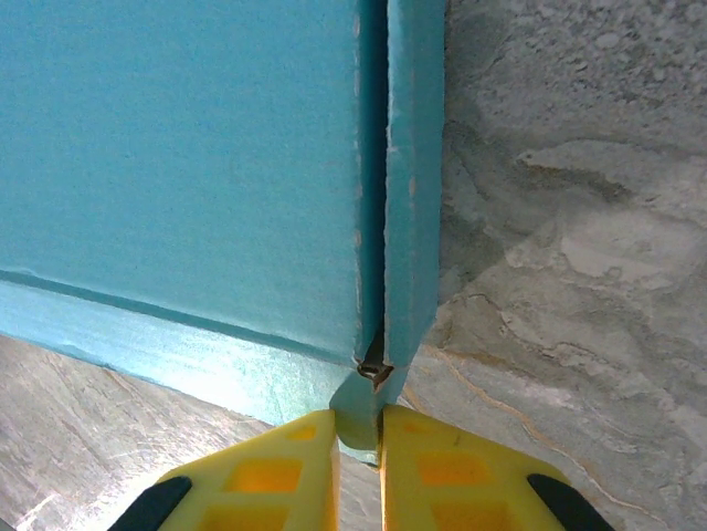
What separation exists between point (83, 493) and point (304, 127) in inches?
9.57

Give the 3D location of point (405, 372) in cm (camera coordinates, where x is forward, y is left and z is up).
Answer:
(9.3, -1.1, -2.3)

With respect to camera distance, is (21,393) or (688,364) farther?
(21,393)

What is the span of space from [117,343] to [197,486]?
65mm

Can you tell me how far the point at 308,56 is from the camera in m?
0.073

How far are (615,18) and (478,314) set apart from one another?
64 millimetres

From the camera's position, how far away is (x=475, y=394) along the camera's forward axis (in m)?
0.109

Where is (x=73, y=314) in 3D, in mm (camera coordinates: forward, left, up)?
(115, 76, -13)

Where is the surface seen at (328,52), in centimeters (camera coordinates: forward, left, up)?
(7.1, 0.4, 3.5)

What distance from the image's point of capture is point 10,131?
10.9 centimetres

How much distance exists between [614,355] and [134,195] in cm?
11.2

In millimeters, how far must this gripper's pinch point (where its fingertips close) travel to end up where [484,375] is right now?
35

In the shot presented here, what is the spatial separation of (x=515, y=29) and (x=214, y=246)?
7.3 centimetres

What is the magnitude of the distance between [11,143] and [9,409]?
187mm

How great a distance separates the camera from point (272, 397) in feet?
0.312

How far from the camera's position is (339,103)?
0.073 meters

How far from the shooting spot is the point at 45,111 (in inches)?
4.04

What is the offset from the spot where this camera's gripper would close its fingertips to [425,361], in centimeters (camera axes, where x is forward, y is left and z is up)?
(1.9, -1.7, 1.1)

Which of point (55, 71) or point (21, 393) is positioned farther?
point (21, 393)

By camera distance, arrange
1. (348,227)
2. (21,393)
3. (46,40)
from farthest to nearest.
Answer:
(21,393)
(46,40)
(348,227)

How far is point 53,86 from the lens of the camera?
10.0 centimetres

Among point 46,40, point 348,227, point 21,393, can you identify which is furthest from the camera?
point 21,393

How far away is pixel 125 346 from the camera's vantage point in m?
0.112

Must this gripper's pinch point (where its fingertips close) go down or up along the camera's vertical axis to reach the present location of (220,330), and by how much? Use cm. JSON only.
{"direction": "up", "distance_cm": 2.1}

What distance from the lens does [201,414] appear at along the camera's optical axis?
159 millimetres

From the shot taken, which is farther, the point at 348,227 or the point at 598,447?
the point at 598,447

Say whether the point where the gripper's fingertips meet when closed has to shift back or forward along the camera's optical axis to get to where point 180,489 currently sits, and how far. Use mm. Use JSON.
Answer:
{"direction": "back", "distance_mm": 32}
